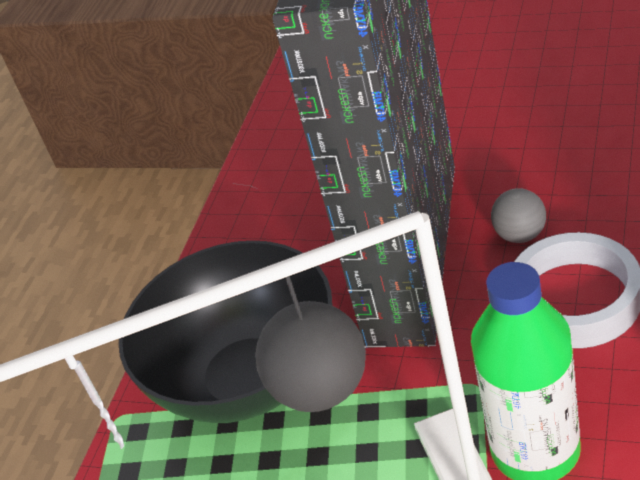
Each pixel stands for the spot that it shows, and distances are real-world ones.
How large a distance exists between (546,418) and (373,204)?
0.578 feet

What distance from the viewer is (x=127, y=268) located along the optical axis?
201.5 centimetres

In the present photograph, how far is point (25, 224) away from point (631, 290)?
161.6 centimetres

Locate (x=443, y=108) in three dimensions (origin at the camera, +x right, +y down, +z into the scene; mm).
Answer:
(102, -108, 903)

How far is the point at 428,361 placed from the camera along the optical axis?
803 millimetres

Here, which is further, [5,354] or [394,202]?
[5,354]

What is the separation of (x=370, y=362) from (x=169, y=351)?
0.506ft

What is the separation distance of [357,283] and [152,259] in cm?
128.6

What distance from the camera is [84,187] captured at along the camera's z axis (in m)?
2.226

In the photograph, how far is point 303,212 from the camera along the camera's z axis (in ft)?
3.132

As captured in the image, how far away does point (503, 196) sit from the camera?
85.5 centimetres

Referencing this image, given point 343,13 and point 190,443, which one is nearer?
point 343,13

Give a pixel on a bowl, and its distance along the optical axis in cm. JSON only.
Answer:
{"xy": [213, 333], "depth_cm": 85.7}

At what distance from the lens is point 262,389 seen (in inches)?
28.82

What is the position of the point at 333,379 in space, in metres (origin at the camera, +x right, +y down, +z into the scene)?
(0.007, 0.069, 0.541)

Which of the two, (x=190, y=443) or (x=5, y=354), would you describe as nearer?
(x=190, y=443)

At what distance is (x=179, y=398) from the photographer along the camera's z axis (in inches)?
31.76

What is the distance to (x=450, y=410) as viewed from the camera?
0.751m
